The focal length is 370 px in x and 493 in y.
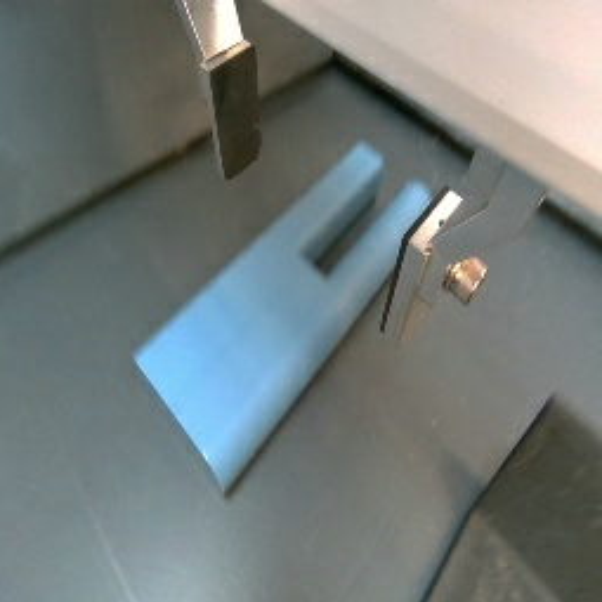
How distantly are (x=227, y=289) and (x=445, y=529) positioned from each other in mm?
111

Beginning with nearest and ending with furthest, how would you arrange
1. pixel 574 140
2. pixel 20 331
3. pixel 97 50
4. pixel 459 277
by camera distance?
pixel 574 140, pixel 459 277, pixel 20 331, pixel 97 50

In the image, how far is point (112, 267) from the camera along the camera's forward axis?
18.4 centimetres

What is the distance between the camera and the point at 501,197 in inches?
3.45

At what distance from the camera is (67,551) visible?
124 millimetres

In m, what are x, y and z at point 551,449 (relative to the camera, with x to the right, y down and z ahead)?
(0.083, 0.037, 0.122)

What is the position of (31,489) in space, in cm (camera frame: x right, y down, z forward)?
(-10.0, 5.3, 13.3)

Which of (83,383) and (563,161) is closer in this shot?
(563,161)

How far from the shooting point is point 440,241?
0.357ft

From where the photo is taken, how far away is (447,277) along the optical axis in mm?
115

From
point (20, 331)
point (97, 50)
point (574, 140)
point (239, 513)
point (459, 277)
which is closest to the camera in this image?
point (574, 140)

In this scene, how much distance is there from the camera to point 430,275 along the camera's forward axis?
117 millimetres

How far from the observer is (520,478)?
0.127 meters

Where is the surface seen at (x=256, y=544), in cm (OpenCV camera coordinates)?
(-1.6, 6.5, 13.0)

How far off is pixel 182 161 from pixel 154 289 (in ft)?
0.253

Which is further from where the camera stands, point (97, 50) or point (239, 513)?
point (97, 50)

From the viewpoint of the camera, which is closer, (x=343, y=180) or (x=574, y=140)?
(x=574, y=140)

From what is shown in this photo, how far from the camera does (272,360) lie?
14.3 centimetres

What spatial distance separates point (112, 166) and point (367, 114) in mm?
171

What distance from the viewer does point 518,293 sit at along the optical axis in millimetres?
194

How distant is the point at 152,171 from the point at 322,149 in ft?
0.352

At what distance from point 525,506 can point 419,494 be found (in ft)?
0.115

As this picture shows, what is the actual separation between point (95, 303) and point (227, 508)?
3.90 inches
